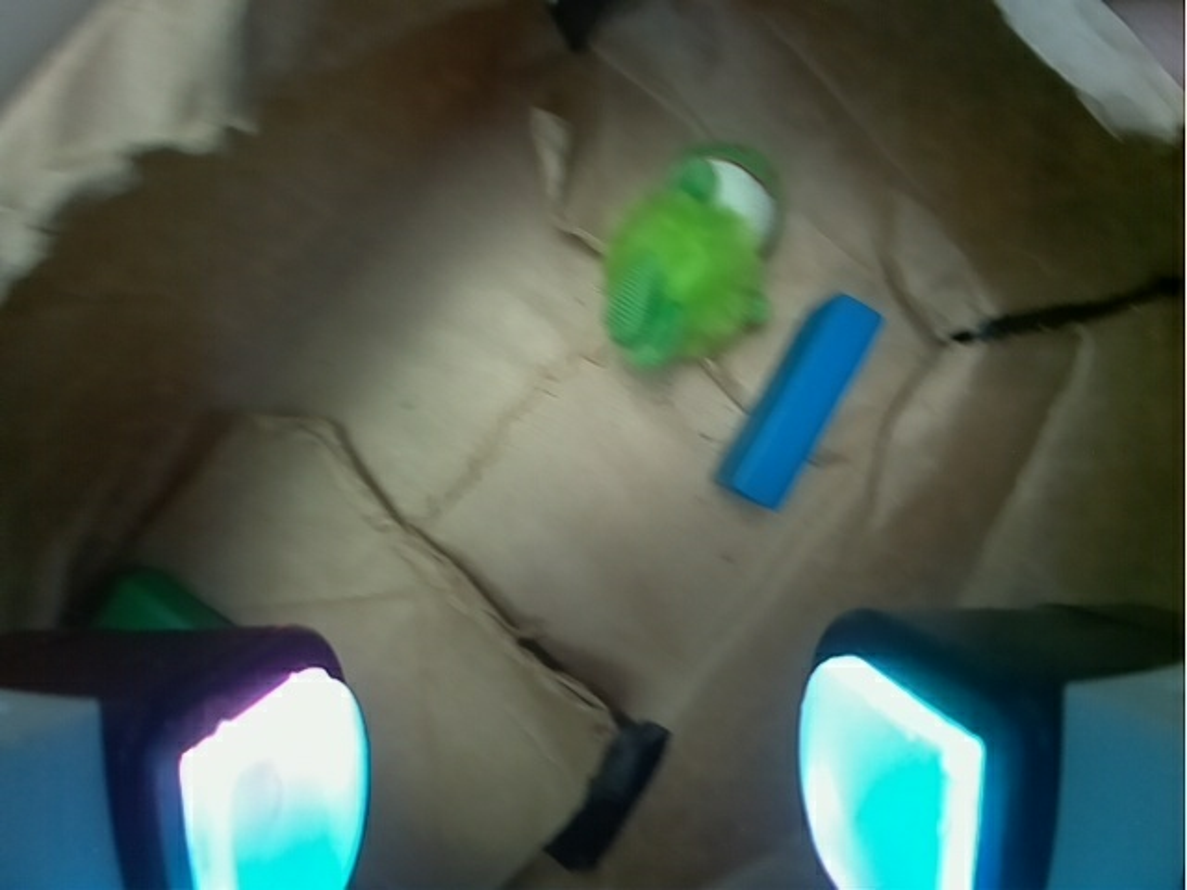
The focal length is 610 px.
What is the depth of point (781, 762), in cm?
19.2
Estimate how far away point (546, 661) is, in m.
0.199
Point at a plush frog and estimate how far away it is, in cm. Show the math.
Pixel: (690, 280)
Endpoints: (605, 257), (765, 257)
Apparent size = 765 − 605 = 160 px
Real size ≈ 4.7 cm
Depth = focal length × real size / apparent size = 610 × 4.7 / 160 = 17.9 cm
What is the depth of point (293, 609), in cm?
20.4
